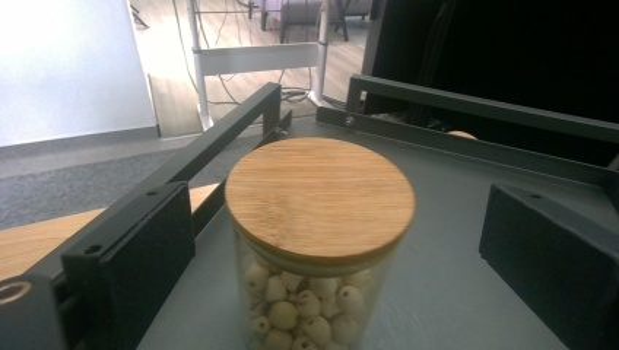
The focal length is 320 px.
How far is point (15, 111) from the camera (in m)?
1.413
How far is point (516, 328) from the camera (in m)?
0.151
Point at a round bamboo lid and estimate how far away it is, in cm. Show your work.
Position in the image: (321, 196)
Edges: (226, 192), (414, 211)
Apparent size = sqrt((414 - 226)^2 + (211 - 192)^2) = 189 px
Real size: about 5.7 cm
Depth = focal length * real size / apparent size = 320 * 5.7 / 189 = 9.7 cm
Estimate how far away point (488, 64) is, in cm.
103.0
